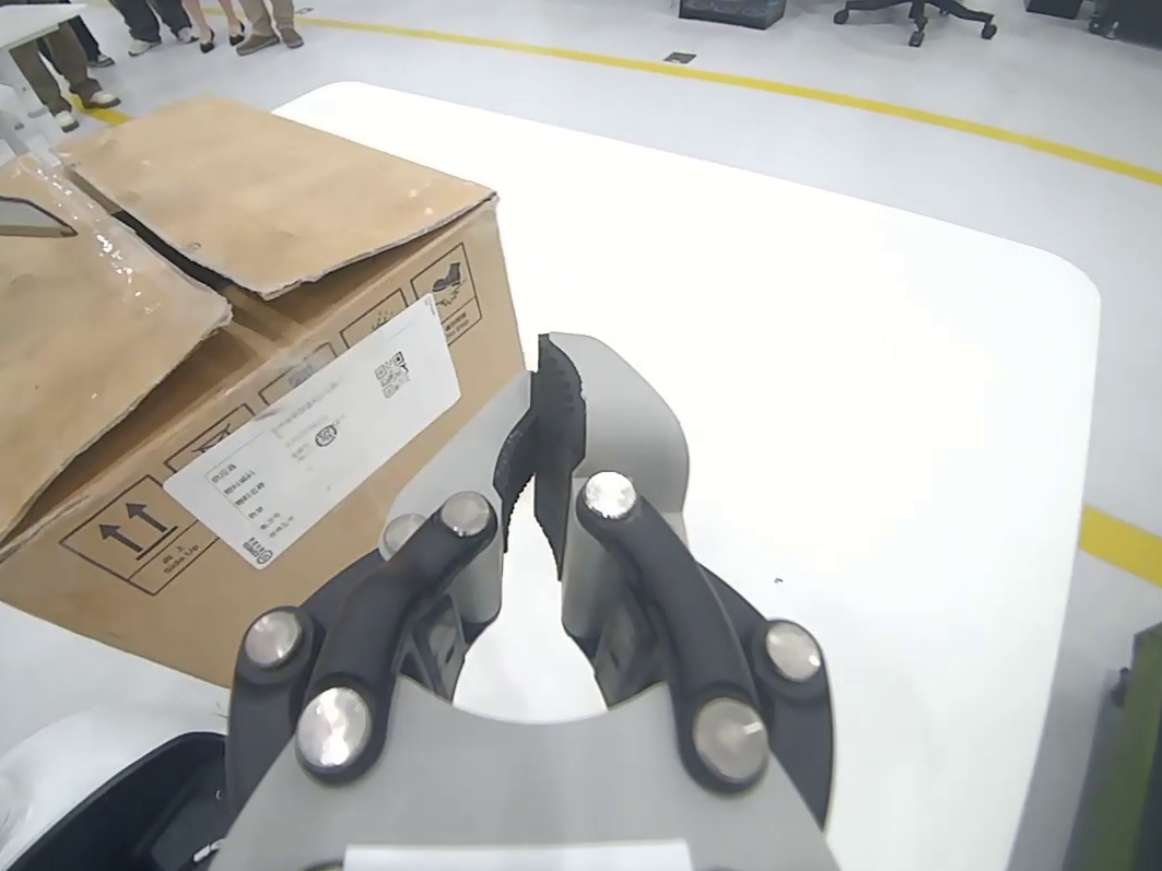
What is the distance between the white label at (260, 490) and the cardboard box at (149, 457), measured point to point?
5.0 cm.

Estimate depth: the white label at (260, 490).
21.8 cm.

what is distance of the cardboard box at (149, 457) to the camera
17.5 cm.

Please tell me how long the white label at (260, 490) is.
12.7 cm.

